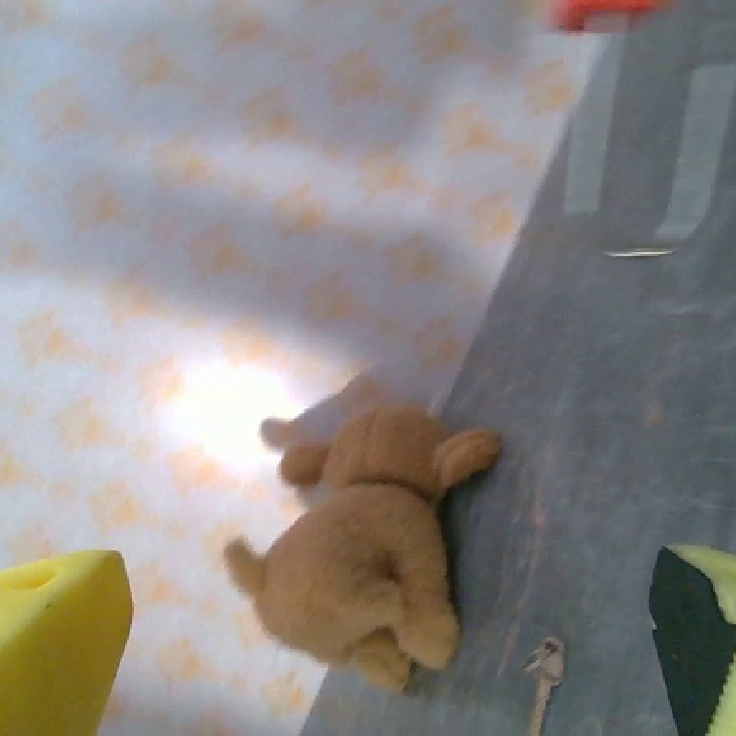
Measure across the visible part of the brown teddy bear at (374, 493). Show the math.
Actual size ≈ 22.4 cm
Opposite edges: (321, 661), (403, 403)
Size in pixels = √((403 − 321)² + (661 − 403)²) = 271 px
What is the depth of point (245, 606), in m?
0.705
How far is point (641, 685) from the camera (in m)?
0.284
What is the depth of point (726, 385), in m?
0.305
